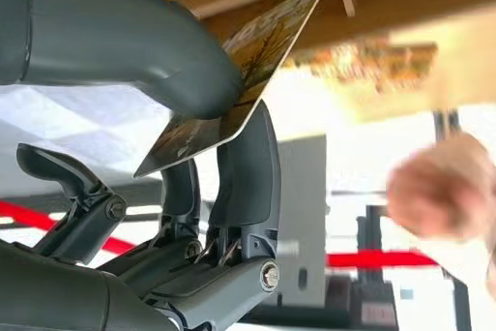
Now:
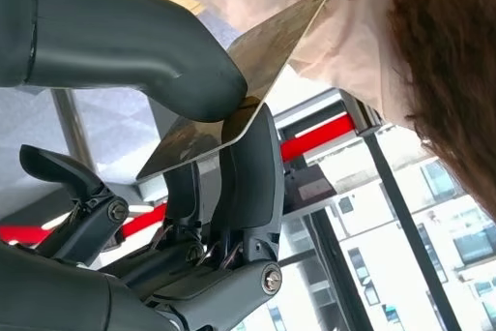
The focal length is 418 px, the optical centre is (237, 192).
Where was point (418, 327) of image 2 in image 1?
out of view
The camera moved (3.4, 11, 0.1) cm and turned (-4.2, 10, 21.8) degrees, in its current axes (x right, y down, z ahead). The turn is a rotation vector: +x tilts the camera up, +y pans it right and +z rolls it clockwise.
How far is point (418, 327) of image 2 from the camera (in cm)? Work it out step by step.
In image 1: out of view, so can't triangulate
Depth by eye ≈ 299.9 cm
